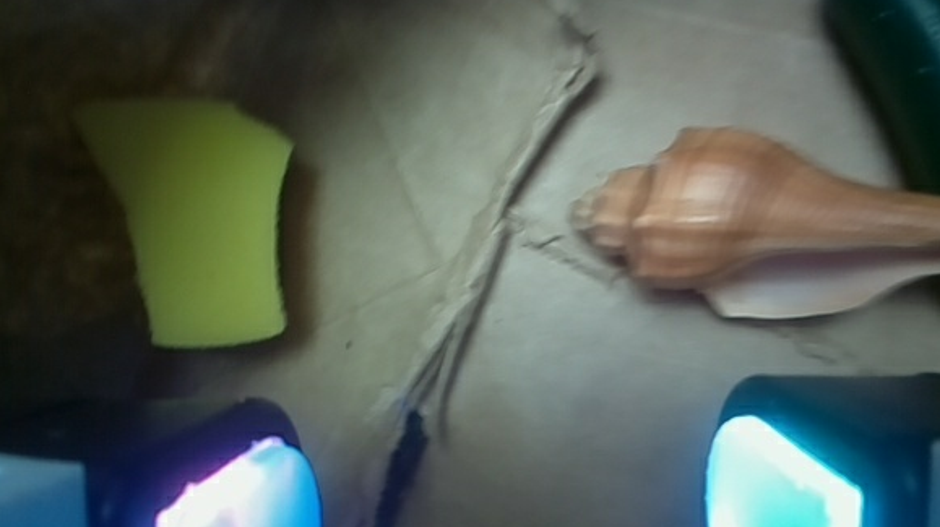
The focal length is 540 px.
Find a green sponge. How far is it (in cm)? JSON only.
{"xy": [200, 219], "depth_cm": 11.4}
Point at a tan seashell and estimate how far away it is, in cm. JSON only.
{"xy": [749, 229], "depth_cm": 8.7}
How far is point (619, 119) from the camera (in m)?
0.120
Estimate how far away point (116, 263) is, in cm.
14.5
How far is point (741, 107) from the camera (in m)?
0.115
